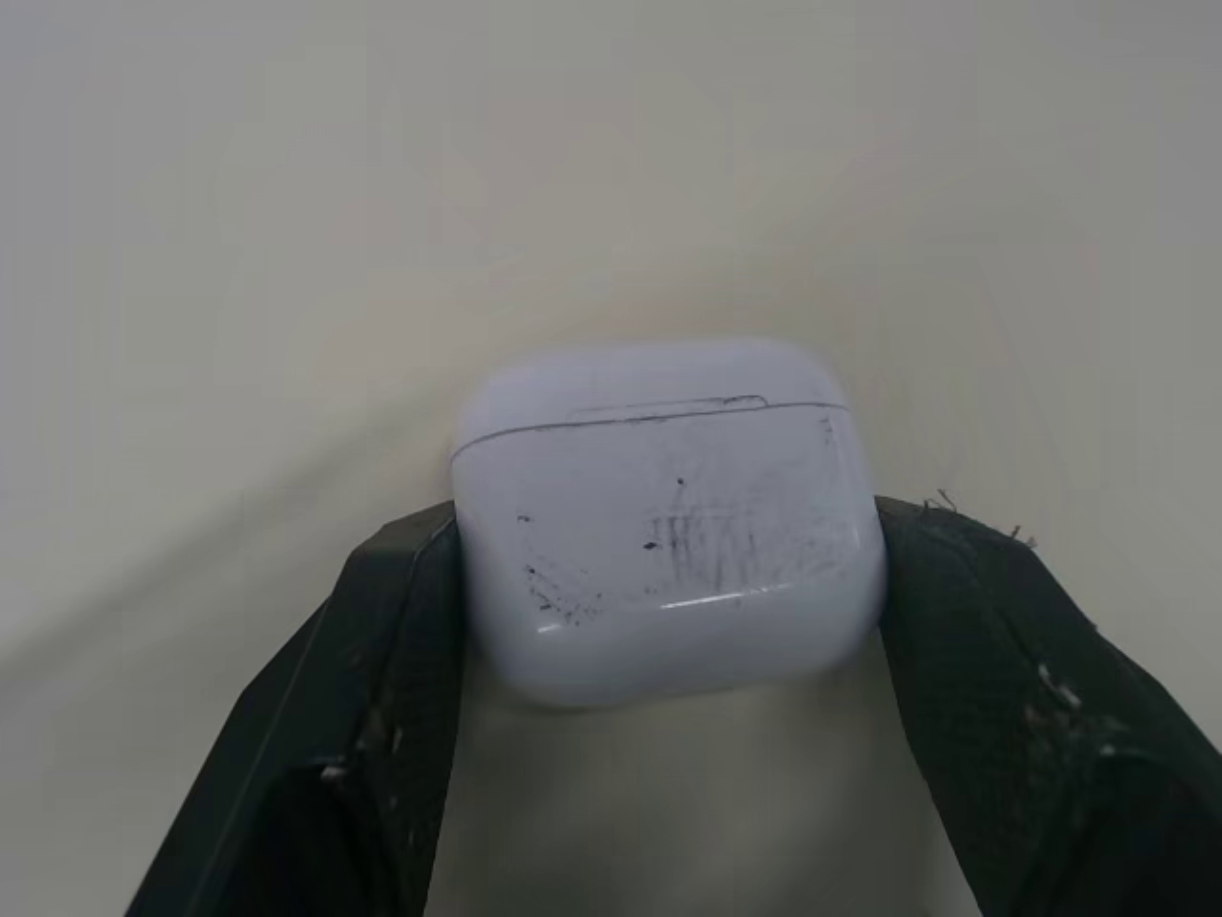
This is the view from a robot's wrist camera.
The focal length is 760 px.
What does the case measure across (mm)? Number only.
47
